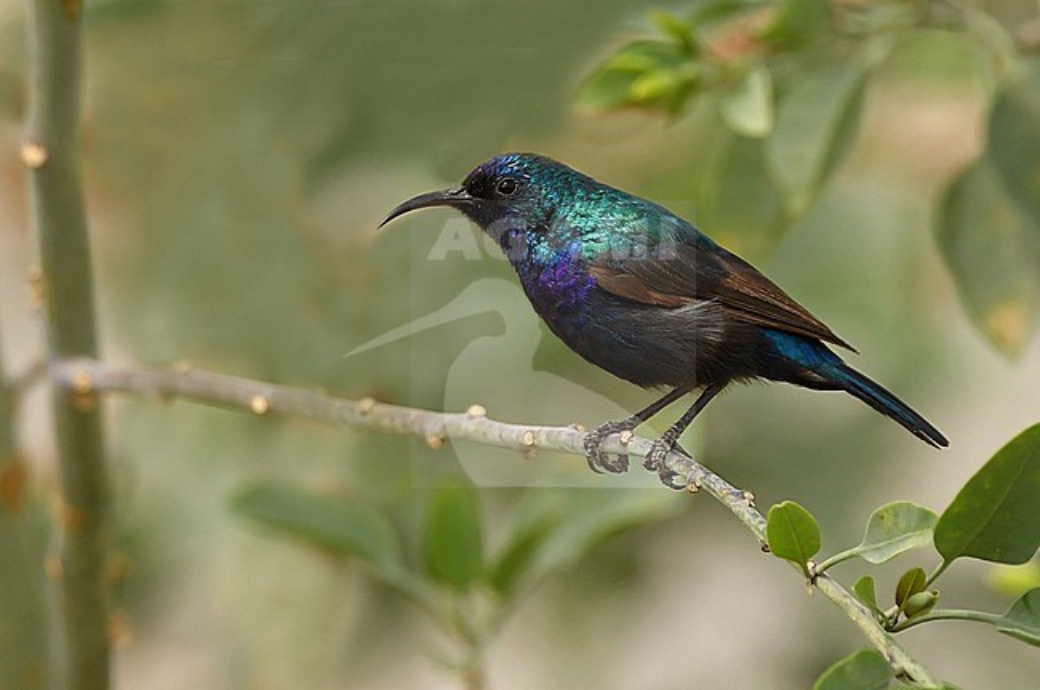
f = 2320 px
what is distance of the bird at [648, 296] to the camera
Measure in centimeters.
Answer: roughly 35.3 centimeters
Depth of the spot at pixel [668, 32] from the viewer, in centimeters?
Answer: roughly 51.1 centimeters
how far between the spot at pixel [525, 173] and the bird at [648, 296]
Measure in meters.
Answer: roughly 0.036 meters
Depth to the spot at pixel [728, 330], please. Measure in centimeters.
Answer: roughly 35.1 centimeters
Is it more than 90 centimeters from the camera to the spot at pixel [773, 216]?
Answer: no
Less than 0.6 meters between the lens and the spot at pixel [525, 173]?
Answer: yes
